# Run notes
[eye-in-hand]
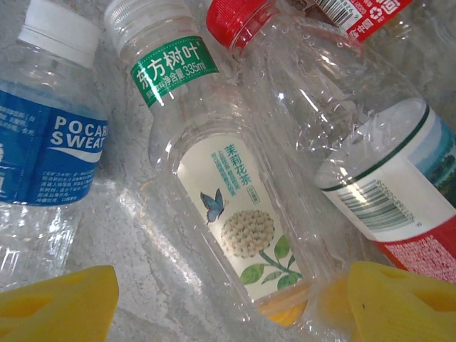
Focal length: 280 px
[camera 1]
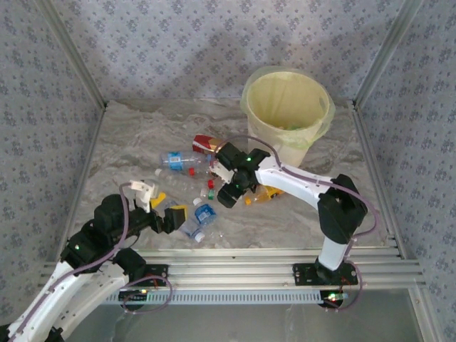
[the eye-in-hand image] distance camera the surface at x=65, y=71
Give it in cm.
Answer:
13.0 cm, roughly.
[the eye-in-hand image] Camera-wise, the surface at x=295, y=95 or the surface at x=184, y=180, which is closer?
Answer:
The closer one is the surface at x=184, y=180.
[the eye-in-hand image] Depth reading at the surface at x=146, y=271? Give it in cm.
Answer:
About 18.9 cm from the camera.
